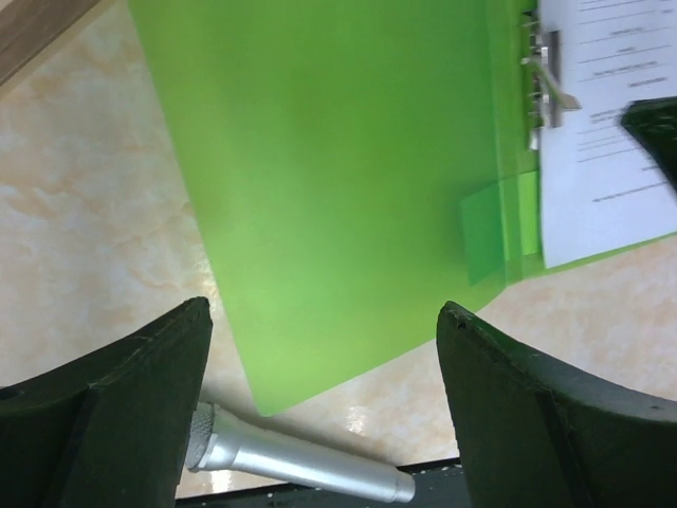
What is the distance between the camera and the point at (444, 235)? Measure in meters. 0.366
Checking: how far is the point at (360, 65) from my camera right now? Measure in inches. 12.1
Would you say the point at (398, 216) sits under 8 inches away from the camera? no
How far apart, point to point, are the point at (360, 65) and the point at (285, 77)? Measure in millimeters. 52
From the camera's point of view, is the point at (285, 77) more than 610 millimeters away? no
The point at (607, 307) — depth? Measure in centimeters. 44.0
